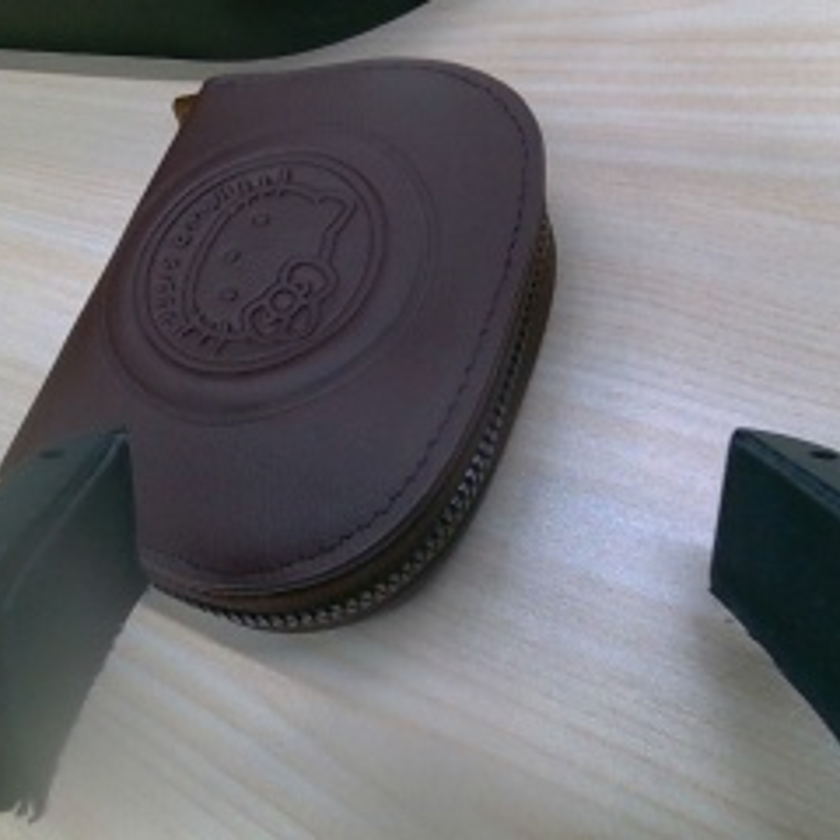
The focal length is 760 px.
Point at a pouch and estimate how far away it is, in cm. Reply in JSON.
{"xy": [309, 337], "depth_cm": 12.7}
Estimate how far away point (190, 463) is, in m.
0.123
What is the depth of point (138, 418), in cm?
13.1
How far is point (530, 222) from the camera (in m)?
0.125
